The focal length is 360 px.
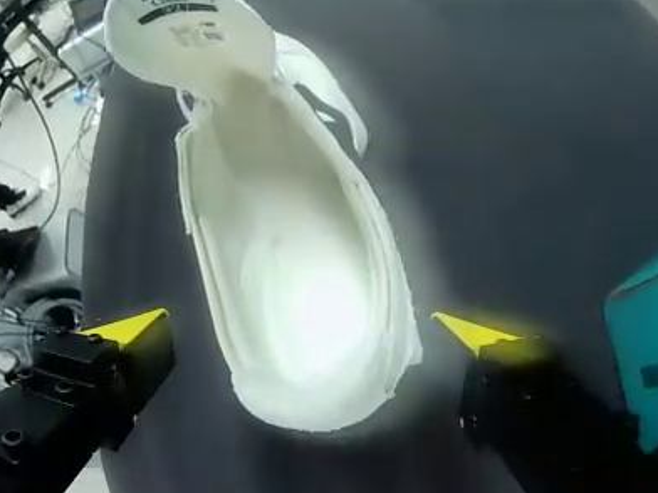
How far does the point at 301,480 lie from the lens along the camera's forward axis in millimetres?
183

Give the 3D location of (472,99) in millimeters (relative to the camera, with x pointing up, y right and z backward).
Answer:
(108, 112, -239)

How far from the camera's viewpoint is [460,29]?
0.865ft

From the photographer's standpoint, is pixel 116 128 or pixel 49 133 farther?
pixel 49 133

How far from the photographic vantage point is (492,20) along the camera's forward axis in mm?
261

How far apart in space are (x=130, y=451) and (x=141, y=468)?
0.61 inches

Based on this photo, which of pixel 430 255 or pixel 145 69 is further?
pixel 430 255

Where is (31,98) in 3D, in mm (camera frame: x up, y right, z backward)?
(989, -2177, -1732)

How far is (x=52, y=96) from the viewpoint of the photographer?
1603 mm

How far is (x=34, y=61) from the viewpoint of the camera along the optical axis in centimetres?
183.2

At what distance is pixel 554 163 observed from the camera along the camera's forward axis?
0.21 meters

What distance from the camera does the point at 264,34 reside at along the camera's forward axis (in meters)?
0.11

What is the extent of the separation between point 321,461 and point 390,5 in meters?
0.39

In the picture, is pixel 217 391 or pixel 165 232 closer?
pixel 217 391

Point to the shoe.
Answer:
(282, 252)

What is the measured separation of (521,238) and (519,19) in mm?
229

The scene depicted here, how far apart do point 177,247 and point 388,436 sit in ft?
0.63

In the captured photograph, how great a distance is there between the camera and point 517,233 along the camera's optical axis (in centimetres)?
20.4
